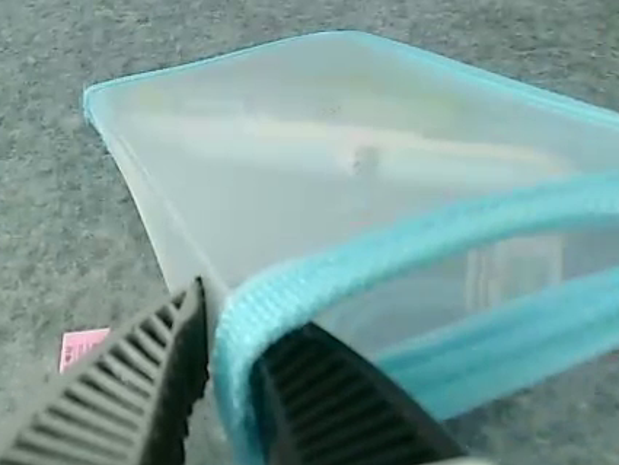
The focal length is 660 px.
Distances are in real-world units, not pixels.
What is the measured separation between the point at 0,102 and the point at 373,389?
24.7 centimetres

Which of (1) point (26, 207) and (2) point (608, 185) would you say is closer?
(2) point (608, 185)

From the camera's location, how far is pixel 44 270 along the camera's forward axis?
232mm

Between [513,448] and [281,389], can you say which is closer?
[281,389]

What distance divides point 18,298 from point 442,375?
0.16 meters

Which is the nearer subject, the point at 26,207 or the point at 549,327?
the point at 549,327

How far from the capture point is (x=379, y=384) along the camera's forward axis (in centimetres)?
9.7

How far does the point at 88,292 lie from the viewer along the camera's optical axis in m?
0.23

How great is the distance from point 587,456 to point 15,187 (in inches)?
8.52

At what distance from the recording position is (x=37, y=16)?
0.31 meters

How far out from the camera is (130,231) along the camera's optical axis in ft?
0.78

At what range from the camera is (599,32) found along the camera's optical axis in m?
0.26

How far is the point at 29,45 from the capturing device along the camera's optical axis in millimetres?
299

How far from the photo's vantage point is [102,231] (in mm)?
238

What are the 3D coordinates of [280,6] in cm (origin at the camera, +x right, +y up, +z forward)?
(-1.4, 10.7, 30.3)

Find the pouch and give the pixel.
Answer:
(396, 165)

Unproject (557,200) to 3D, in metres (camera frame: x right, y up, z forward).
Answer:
(0.043, 0.006, 0.116)
